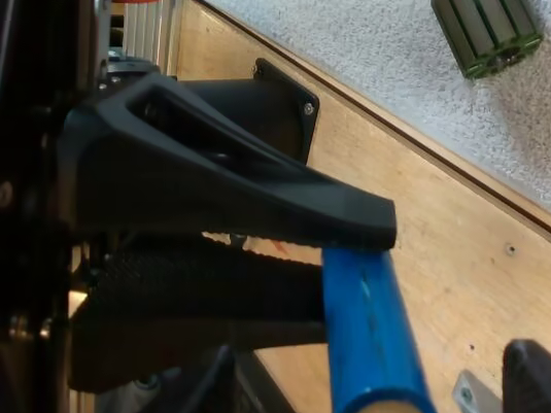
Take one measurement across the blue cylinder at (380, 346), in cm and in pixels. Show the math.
Actual size ≈ 1.7 cm
Opposite edges: (328, 350), (415, 344)
Size in pixels = √((415 - 328)² + (350 - 344)²) = 87 px
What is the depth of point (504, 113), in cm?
32.1
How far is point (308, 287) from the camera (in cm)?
16.3
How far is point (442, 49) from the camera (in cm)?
34.5
